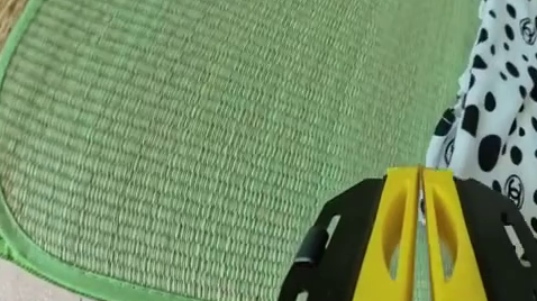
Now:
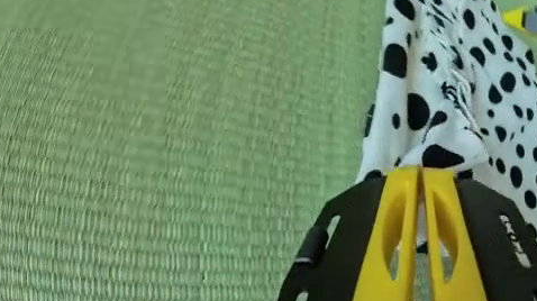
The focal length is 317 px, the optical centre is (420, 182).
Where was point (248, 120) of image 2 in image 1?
[372, 93]
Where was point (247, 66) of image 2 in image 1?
[377, 50]
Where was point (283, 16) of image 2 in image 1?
[408, 14]
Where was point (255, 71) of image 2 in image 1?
[382, 55]
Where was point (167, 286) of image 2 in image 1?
[286, 203]
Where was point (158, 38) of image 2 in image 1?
[310, 12]
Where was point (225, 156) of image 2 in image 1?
[351, 116]
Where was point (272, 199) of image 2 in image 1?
[380, 157]
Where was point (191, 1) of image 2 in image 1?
out of view
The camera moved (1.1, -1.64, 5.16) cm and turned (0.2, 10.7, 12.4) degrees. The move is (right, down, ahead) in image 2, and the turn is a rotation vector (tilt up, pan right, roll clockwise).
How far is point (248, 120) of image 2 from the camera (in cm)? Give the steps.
Match in image 1: (372, 93)
Lens distortion: too large to triangulate
Estimated depth ≈ 17.8 cm
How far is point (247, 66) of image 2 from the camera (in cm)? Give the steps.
Match in image 1: (377, 50)
Lens distortion: too large to triangulate
Estimated depth ≈ 18.3 cm
